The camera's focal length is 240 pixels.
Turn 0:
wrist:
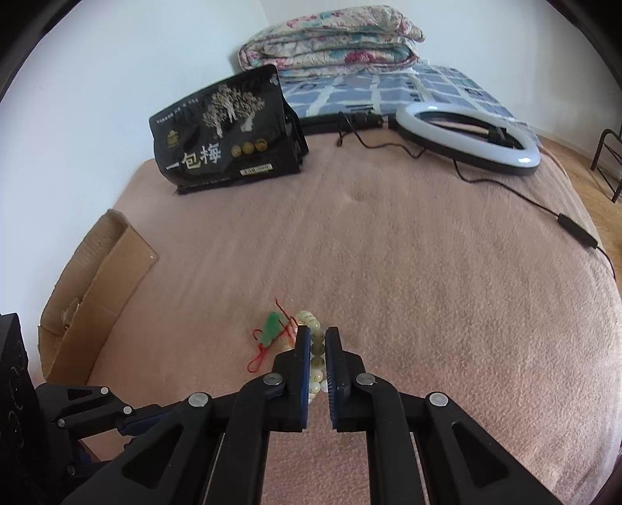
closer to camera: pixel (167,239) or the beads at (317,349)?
Measured from the camera, the closer of pixel (167,239) and the beads at (317,349) is the beads at (317,349).
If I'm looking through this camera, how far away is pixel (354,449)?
Relative to the camera, pixel (354,449) sits at a depth of 120 mm.
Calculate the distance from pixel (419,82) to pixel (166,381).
From pixel (419,82) to pixel (166,381) it is 953 mm.
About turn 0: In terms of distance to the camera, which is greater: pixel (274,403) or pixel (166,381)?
Seen from the camera, of pixel (274,403) and pixel (166,381) the further one is pixel (166,381).
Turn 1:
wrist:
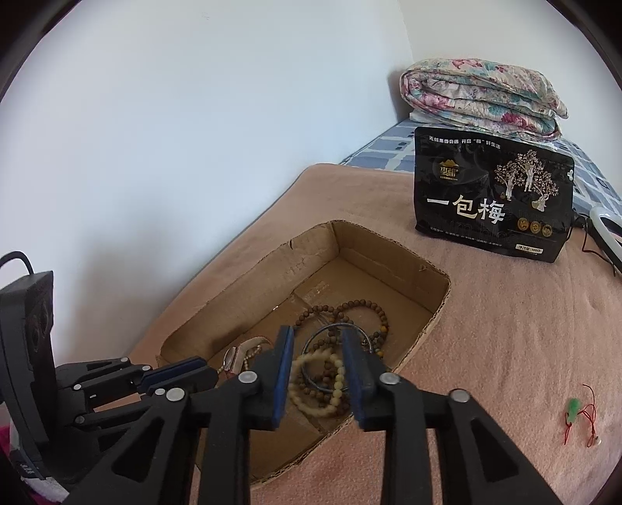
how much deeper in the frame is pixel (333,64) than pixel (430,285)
Along the optical axis, pixel (333,64) is offset behind pixel (430,285) by 276 mm.
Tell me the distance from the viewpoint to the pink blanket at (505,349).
From the lens, the pink blanket at (505,349) is about 172 mm away.
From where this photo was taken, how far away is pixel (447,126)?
The distance from the camera to pixel (447,126) is 736 mm.
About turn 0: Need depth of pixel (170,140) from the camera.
The depth of pixel (170,140) is 286 mm.
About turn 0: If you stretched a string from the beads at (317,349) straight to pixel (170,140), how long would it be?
The segment joining the beads at (317,349) and pixel (170,140) has a length of 370 mm.
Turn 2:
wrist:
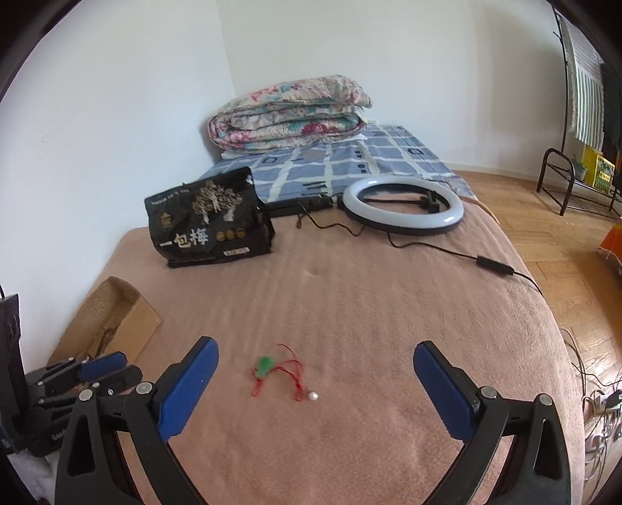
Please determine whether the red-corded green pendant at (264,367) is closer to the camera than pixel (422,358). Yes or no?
No.
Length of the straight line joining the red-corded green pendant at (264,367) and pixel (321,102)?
Going straight from the red-corded green pendant at (264,367) to pixel (321,102) covers 1001 mm.
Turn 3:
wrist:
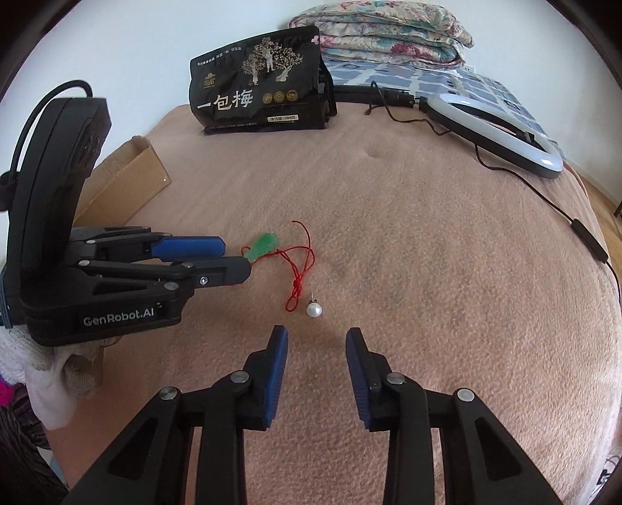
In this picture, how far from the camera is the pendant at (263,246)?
The pendant at (263,246) is at a depth of 180 mm.
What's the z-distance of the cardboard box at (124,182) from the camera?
The depth at the cardboard box at (124,182) is 209 mm.
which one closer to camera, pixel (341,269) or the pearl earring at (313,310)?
From the camera's viewpoint, the closer of pixel (341,269) and the pearl earring at (313,310) is the pearl earring at (313,310).
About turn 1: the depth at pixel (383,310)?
The estimated depth of pixel (383,310) from the camera is 243 mm.
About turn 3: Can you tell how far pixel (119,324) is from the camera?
Measured from the camera, pixel (119,324) is 72 mm away.
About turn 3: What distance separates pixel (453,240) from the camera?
The distance from the camera to pixel (453,240) is 161 mm.
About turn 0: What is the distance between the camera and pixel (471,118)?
The camera sees pixel (471,118) at a depth of 314 mm.
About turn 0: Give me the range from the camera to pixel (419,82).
Pixel (419,82) has a depth from the camera of 555 mm.
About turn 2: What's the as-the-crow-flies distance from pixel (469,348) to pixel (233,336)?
A string stretched from pixel (469,348) to pixel (233,336) would measure 296 mm.
